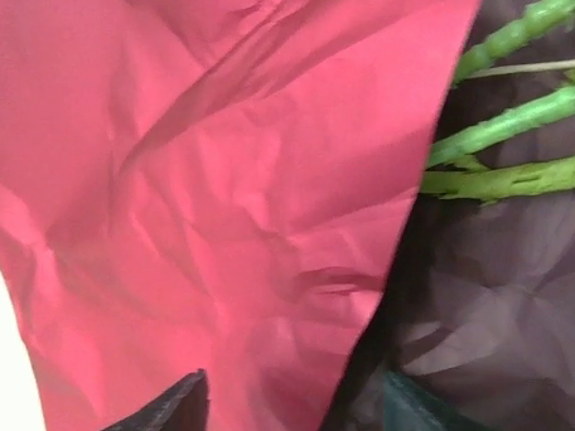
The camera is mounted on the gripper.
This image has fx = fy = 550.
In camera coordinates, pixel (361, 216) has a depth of 12.9 cm.
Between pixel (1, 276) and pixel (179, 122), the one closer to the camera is pixel (179, 122).
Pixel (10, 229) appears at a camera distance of 25.5 cm.
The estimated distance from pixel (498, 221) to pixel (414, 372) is 5.0 cm.
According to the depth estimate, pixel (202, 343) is 18.6 cm from the camera.
